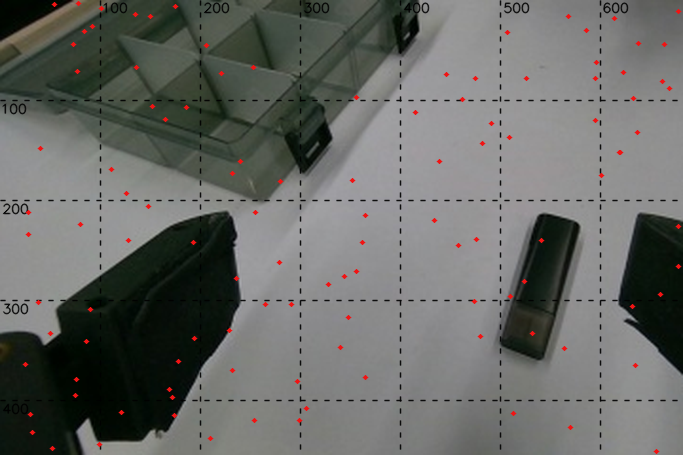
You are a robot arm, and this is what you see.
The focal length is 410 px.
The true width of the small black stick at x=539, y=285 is 1.7 cm.
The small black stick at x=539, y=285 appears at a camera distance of 16.1 cm.
